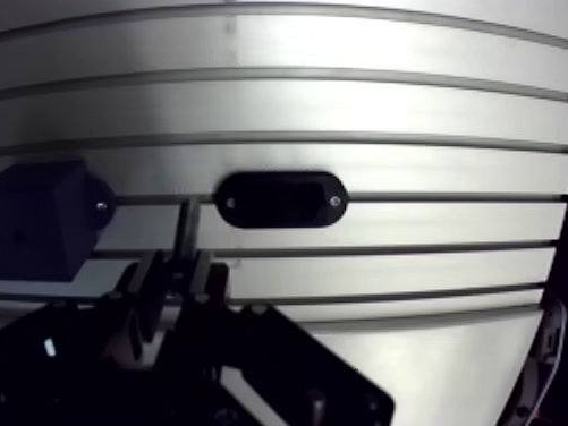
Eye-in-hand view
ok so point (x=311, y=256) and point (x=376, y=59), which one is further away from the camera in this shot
point (x=311, y=256)
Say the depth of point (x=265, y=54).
Its depth is about 0.31 m.
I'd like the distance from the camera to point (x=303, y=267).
It's about 0.38 m away.
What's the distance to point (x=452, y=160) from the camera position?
0.35 m from the camera.
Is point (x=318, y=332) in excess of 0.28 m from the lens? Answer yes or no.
Yes
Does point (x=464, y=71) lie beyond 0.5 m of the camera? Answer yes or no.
No
